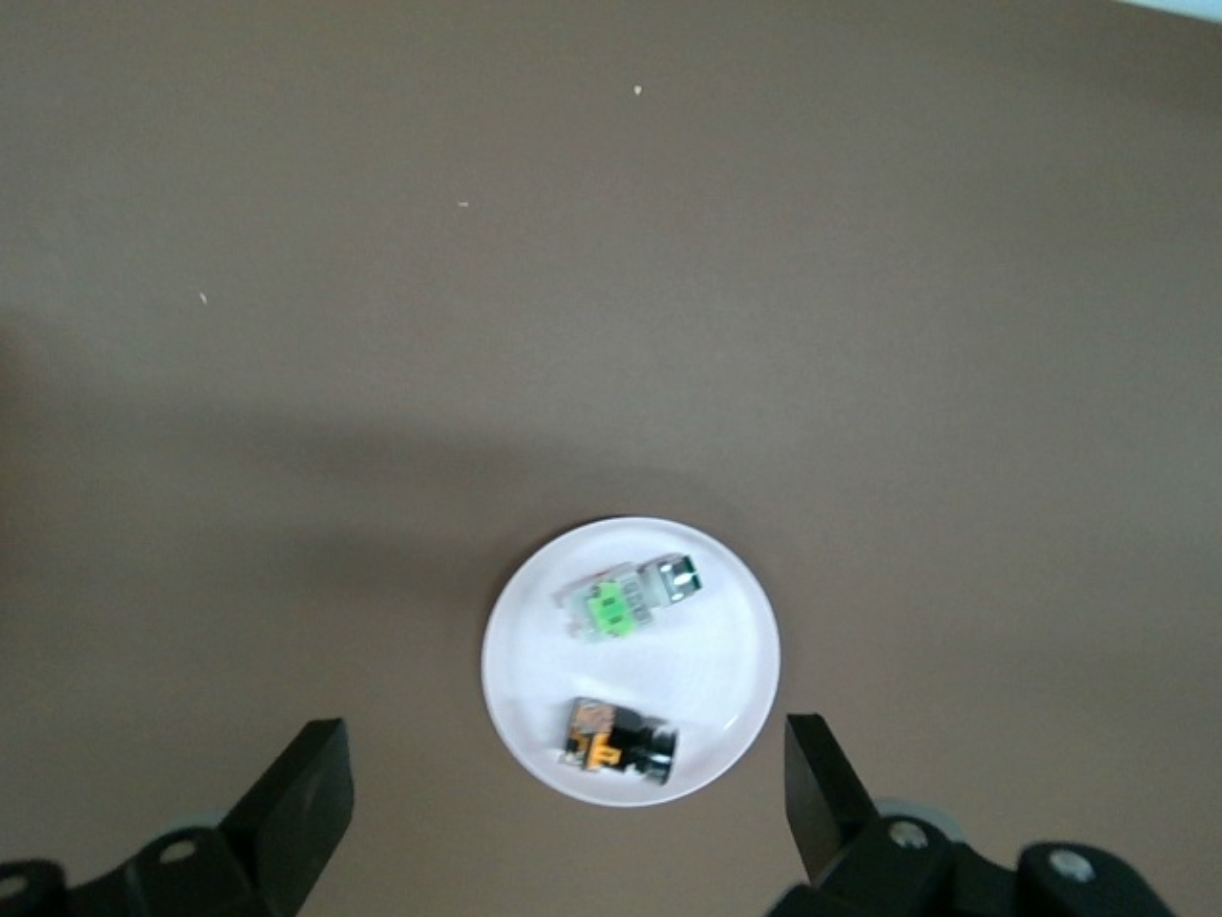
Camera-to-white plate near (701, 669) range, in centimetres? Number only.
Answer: 47.8
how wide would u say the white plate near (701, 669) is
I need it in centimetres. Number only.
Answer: 18.6
